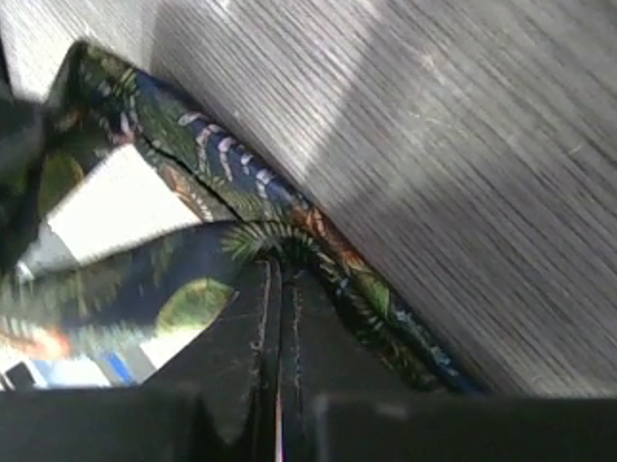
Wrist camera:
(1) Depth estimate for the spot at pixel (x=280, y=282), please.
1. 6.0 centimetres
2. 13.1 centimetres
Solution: 2
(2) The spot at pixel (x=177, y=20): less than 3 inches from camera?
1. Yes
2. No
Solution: 2
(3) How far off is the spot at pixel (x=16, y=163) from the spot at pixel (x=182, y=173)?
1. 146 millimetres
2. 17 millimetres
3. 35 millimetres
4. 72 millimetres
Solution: 3
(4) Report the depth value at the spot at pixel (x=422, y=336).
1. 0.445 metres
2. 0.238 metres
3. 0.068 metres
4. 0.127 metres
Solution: 4
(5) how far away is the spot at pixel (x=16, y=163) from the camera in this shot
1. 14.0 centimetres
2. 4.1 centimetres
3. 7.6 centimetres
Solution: 1
